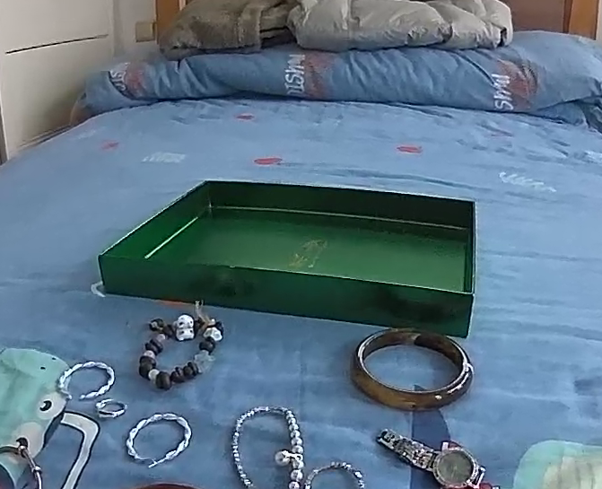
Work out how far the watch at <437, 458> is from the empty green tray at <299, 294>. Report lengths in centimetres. Roughly 16.6 centimetres.
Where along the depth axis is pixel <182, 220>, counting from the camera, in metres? Roughly 0.577 metres.
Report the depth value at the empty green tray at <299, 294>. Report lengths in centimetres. Roughly 39.7 centimetres.
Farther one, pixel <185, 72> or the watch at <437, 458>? Pixel <185, 72>.
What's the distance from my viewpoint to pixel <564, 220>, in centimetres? Roughly 62.2 centimetres.
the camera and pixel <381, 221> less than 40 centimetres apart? No.
